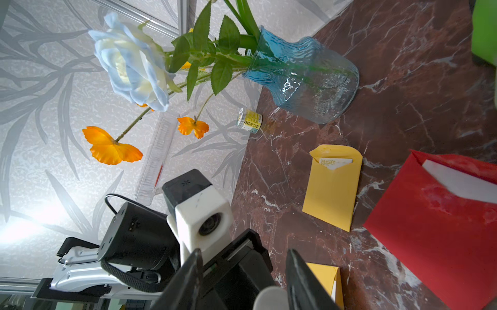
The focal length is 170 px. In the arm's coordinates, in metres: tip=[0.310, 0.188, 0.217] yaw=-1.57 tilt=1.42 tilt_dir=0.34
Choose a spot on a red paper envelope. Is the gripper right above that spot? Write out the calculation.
Red paper envelope: at (430, 235)
Going straight down, the gripper lands at: (455, 288)
Error right in the picture ≈ 0.007 m, after correcting for the viewing angle (in raw pixels, the point is left of the landing spot)
Error up in the picture ≈ 0.040 m
Picture right, in the arm's axes = (cos(yaw), sin(yaw)) = (cos(-1.57), sin(-1.57)) = (0.001, -1.000)
Picture up, in the arm's axes = (-sin(yaw), cos(yaw)) = (1.000, 0.001)
Move = error right * picture right + error up * picture up = 0.007 * (0.001, -1.000) + 0.040 * (1.000, 0.001) = (0.040, -0.007) m
Target = tip + move = (0.310, 0.188) + (0.040, -0.007) = (0.350, 0.181) m
Distance to move = sqrt(0.040^2 + (-0.007)^2) = 0.041 m
Lined up (within 0.02 m)? 0.041 >= 0.02, so no
